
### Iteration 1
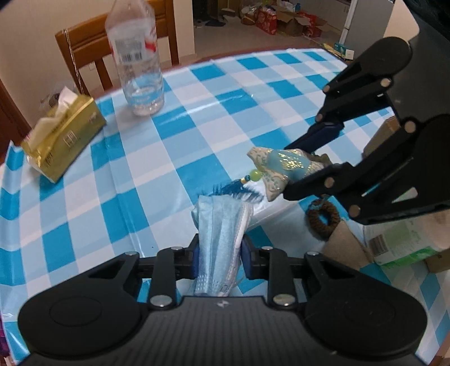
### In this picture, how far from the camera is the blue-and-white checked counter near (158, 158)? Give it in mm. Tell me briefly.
Around 274 millimeters.

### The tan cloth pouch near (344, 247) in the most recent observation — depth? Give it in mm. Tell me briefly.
About 196 millimeters.


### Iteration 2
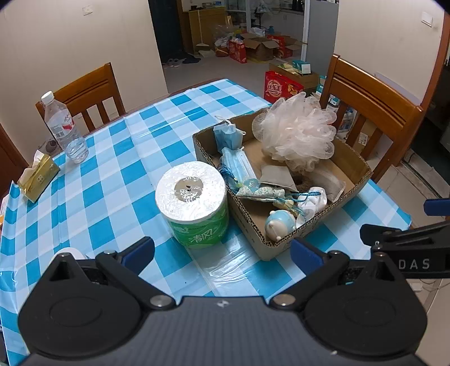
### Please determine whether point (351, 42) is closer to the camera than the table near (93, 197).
nope

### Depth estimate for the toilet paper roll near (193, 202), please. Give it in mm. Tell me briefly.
About 272 millimeters.

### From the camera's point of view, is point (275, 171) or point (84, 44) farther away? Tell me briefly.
Point (84, 44), by depth.

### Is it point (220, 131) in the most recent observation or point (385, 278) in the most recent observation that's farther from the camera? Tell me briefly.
Point (220, 131) in the most recent observation, it's more distant.

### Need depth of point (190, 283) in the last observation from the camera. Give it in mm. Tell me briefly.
Point (190, 283) in the last observation sits about 301 millimeters away.

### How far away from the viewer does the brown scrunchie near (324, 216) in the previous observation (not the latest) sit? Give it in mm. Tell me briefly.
Estimated at 237 millimeters.

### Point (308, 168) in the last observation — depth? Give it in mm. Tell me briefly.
Roughly 344 millimeters from the viewpoint.

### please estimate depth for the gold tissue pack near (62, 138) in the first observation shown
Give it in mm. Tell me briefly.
Estimated at 233 millimeters.

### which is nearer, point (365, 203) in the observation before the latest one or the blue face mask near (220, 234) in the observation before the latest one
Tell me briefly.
Point (365, 203) in the observation before the latest one, it seems.

